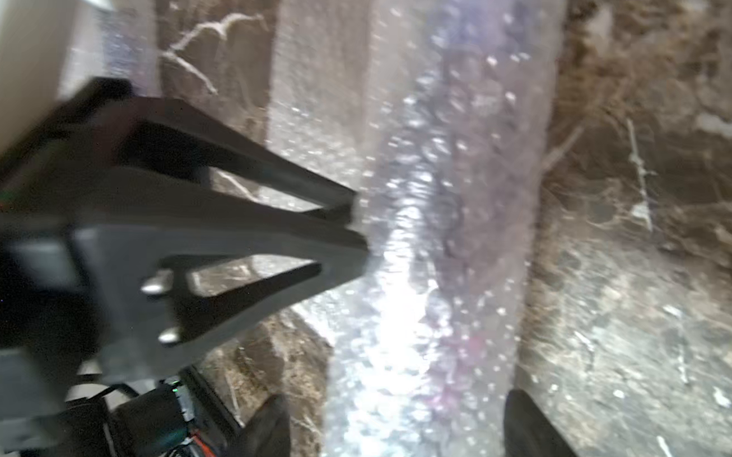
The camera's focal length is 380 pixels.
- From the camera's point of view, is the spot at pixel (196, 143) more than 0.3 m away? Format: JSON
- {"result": false}
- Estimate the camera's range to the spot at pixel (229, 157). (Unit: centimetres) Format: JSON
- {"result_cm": 13.7}
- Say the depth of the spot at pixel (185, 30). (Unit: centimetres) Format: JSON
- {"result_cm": 32.6}
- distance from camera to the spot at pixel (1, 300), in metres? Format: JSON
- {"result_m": 0.094}
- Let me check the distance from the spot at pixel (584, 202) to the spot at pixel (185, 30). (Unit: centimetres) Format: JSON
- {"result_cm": 34.0}
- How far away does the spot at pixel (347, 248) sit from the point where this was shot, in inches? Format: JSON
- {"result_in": 5.1}
